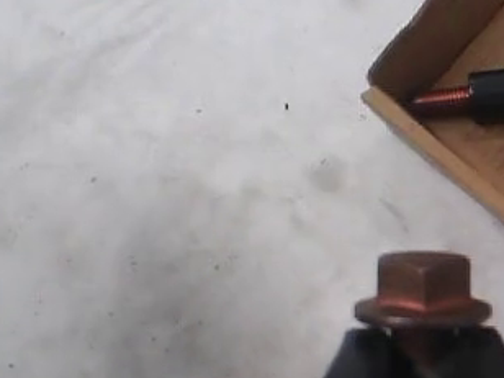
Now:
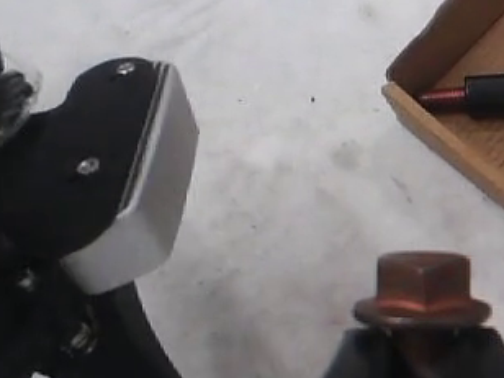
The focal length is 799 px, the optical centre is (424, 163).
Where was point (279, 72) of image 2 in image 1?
[245, 73]
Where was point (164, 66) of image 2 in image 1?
moved
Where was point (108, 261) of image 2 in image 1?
moved
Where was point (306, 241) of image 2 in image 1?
[281, 282]
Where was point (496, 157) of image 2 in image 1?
out of view
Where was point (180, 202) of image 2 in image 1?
moved
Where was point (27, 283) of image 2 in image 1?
moved
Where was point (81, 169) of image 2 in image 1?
moved
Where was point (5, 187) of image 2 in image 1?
moved
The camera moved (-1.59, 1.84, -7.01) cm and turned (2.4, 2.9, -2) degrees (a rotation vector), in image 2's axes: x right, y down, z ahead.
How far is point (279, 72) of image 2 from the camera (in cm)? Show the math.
Same point in image 1: (245, 73)
Lens distortion: small
Corrected for the turn = (245, 73) rotated by (-2.4, -2.9, 2) degrees = (206, 99)
Disparity in x = 206 − 279 = -73 px
Pixels from centre = 206 − 424 = -218 px
Depth = (focal length × move right − pixels from centre × move ahead) ÷ disparity = (799 × (-1.59) − (-218) × (-7.01)) ÷ (-73) = (-1270.41 − 1528.18) ÷ (-73) = -2798.59 ÷ (-73) = 38.3 cm
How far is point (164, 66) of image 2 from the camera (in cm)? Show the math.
Same point in image 1: it moved, so can't triangulate
Estimated depth ≈ 20.9 cm
